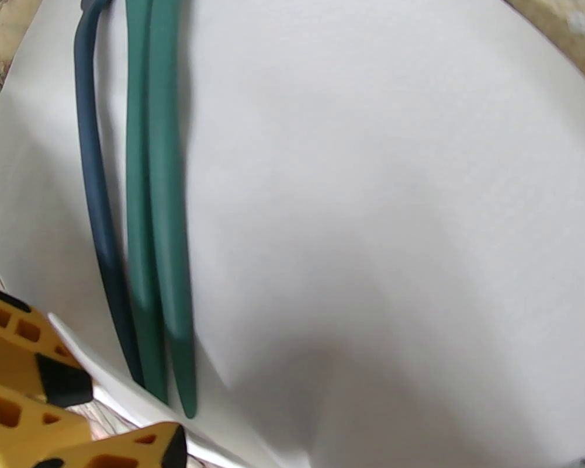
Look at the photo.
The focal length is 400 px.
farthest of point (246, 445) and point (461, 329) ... Point (246, 445)
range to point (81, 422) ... 0.092 metres
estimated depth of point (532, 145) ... 0.064 metres
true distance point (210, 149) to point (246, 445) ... 0.082 metres
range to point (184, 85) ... 0.089 metres
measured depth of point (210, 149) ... 0.090 metres
